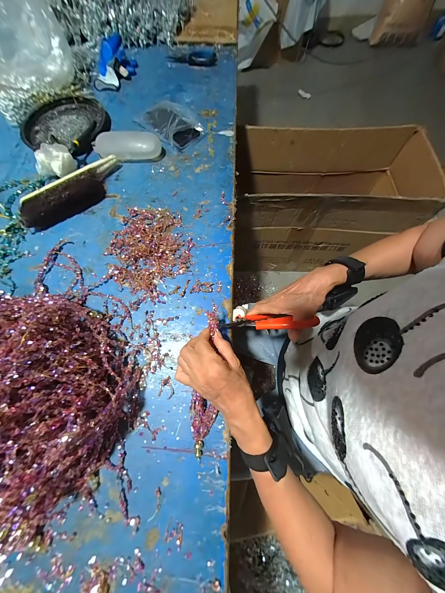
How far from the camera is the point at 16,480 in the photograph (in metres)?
0.198

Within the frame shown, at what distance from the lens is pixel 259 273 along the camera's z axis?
45.32 inches

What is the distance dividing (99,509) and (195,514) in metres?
0.143

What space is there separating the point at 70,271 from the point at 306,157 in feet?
3.192

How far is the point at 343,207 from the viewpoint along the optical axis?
0.665m

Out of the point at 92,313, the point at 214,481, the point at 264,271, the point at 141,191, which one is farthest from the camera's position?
the point at 264,271

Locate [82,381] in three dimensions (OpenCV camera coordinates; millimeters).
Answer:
(-191, 116, 261)

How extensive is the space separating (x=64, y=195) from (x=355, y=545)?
2.384ft

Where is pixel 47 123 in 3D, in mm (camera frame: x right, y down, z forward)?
(-499, -493, 543)

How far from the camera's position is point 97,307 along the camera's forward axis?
0.373 m

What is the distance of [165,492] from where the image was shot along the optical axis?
0.284 meters

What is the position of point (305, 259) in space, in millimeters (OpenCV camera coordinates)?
(442, -195, 1013)

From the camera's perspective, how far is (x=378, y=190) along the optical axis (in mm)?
929

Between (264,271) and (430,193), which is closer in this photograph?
(430,193)

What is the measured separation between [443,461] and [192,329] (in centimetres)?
31.5

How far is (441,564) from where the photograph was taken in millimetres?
131

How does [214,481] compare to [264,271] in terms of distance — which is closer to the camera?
[214,481]

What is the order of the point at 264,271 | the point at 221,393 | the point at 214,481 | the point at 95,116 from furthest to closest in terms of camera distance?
the point at 264,271 > the point at 95,116 > the point at 214,481 > the point at 221,393

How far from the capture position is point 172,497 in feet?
0.929

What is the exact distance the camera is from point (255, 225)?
78.7cm

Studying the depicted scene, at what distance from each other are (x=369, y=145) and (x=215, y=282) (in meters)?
0.939

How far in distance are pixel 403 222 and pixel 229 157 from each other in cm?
69.7

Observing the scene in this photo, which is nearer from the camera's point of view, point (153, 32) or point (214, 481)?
point (214, 481)
